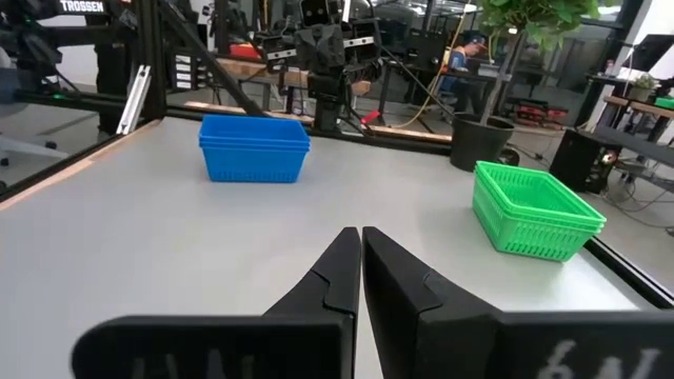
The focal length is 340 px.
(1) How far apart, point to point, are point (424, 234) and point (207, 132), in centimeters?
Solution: 37.0
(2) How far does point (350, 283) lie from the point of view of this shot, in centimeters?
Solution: 6.9
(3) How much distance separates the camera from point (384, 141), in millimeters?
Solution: 744
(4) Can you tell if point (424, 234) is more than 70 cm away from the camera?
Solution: no
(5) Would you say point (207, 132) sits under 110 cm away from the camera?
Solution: yes
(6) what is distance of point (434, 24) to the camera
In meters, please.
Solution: 4.050
